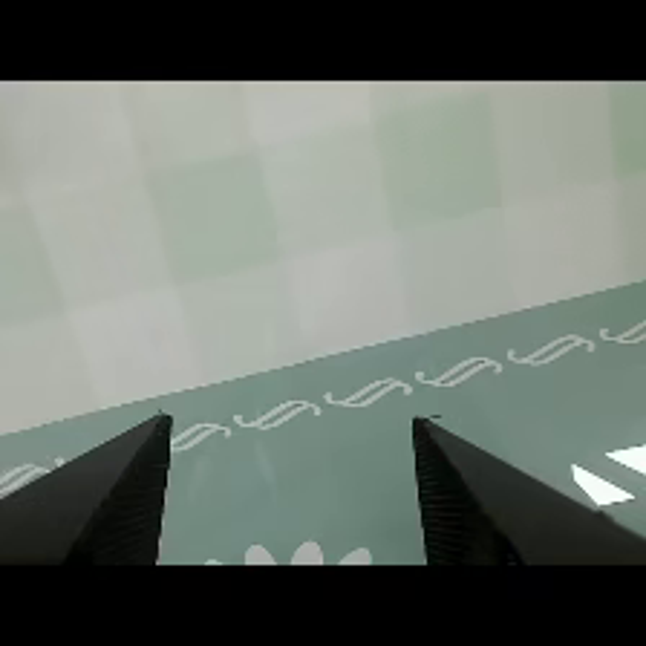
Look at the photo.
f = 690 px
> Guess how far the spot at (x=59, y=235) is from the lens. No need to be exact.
The camera is 0.23 m from the spot at (x=59, y=235).
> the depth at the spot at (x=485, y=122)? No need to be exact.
Estimated at 0.23 m.
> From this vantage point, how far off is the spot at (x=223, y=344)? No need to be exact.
About 0.25 m.
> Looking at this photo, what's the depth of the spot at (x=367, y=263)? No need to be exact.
It's roughly 0.24 m from the lens.
